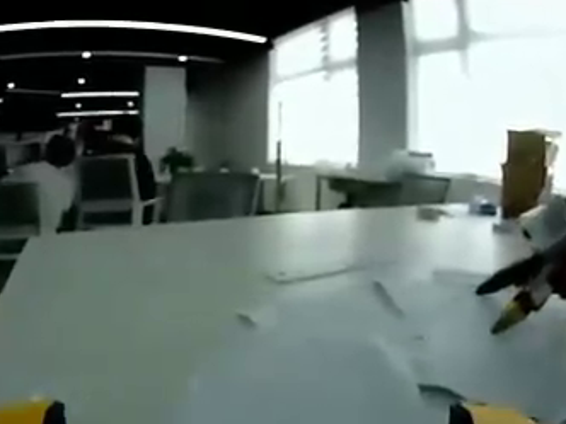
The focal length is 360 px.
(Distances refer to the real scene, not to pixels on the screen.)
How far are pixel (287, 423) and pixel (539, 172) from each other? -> approximately 1.75 m
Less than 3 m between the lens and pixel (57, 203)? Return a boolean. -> true
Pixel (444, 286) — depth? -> approximately 0.57 m
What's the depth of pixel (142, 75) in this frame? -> approximately 5.55 m
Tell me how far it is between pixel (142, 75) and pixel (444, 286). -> approximately 6.18 m
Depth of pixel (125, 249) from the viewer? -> approximately 0.75 m
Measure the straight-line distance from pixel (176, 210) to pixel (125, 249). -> approximately 0.70 m
